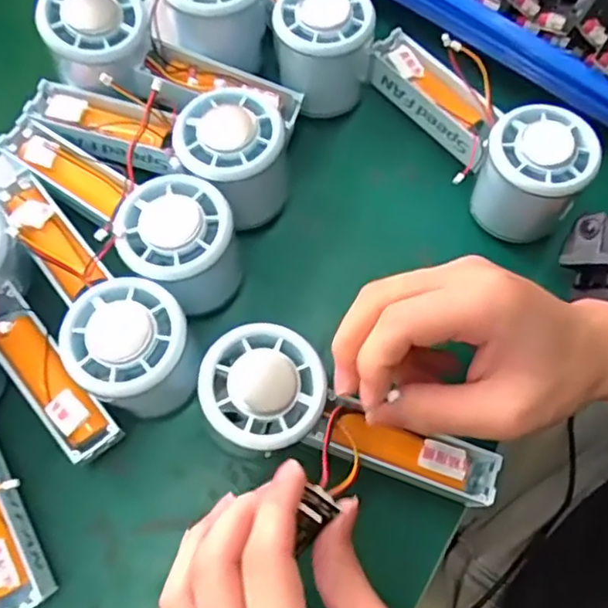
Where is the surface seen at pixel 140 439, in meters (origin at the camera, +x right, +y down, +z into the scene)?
(-0.086, 0.071, 0.318)

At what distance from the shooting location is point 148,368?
10.71 inches

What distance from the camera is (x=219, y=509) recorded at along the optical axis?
10.46 inches

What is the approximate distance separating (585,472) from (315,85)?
35.1cm

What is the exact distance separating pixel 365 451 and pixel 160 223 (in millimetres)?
149

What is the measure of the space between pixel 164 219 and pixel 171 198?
0.039 feet

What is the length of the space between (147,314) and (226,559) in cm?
11.4

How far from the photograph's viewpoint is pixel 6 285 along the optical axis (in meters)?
0.30

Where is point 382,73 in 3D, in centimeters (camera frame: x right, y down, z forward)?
(4.9, -14.4, 38.4)

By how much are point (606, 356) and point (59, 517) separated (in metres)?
0.28

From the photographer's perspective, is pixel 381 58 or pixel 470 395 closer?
pixel 470 395

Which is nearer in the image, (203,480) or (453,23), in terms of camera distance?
(203,480)

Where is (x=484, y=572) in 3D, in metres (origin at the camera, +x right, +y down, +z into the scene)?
(0.136, 0.201, 0.454)

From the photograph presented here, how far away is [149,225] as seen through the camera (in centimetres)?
29.8

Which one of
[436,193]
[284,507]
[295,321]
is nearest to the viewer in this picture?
[284,507]

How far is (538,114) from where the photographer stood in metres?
0.34

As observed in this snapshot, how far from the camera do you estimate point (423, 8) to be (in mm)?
389

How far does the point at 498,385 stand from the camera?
258 mm

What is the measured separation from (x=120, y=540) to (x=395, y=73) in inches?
12.08

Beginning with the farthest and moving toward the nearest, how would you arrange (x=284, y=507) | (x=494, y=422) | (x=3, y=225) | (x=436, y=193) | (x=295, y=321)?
(x=436, y=193), (x=295, y=321), (x=3, y=225), (x=494, y=422), (x=284, y=507)

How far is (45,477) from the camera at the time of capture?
30.9 cm

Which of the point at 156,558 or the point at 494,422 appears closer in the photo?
the point at 494,422

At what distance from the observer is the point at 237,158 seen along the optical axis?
0.31 metres
